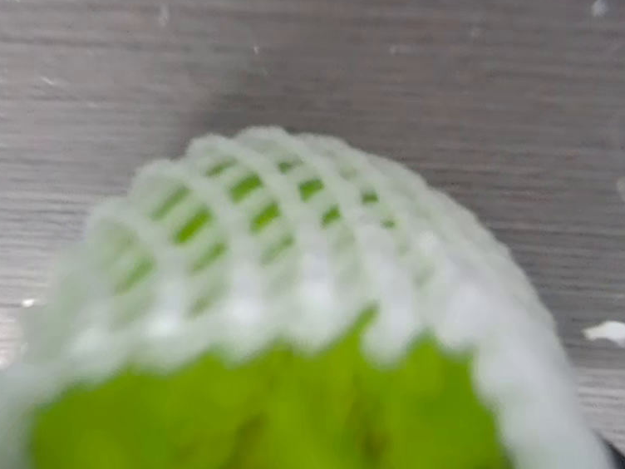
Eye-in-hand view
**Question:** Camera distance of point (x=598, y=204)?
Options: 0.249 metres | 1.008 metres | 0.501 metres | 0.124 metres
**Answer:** 0.124 metres

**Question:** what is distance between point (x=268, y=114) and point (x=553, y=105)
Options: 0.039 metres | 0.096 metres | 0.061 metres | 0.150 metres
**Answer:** 0.061 metres

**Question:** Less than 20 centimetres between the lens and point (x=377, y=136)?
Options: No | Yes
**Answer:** Yes

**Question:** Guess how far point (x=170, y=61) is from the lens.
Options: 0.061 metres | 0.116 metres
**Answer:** 0.116 metres

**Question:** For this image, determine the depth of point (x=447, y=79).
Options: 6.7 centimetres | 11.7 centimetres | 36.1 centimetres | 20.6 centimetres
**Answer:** 11.7 centimetres

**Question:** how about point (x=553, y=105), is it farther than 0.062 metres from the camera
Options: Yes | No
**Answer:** Yes

